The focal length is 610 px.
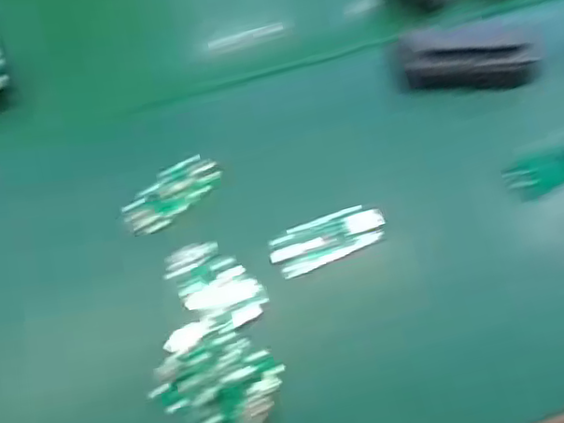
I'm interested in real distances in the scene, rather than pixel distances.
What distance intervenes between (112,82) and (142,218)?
0.40 m

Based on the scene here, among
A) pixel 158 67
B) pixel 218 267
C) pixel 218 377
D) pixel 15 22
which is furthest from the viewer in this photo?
pixel 158 67

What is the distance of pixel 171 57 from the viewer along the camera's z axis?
77.2cm

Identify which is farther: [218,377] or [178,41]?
[178,41]

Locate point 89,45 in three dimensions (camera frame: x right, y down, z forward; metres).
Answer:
(-0.236, -0.203, 0.728)

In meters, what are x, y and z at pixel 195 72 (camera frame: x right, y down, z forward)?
(-0.114, -0.182, 0.787)

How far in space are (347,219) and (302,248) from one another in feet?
0.12

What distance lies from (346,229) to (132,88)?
45.9 centimetres

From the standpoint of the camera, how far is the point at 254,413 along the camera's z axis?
1.133ft

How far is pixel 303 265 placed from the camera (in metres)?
0.40

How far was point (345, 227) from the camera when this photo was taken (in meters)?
0.40

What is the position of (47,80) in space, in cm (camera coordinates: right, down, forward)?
(-28.4, -15.8, 71.9)

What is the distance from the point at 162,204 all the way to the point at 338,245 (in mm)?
123

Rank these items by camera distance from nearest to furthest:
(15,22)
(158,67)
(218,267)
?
(218,267) → (15,22) → (158,67)

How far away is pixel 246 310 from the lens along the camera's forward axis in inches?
14.74

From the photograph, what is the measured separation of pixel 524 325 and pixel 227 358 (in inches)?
22.88

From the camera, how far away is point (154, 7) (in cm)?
74.5

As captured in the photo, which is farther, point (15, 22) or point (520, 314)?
point (520, 314)

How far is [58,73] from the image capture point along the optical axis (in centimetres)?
72.3

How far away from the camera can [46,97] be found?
2.372 ft

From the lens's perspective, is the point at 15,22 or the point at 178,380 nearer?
the point at 178,380

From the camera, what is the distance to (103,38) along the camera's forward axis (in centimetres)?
73.2

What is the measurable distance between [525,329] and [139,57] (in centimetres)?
61.4
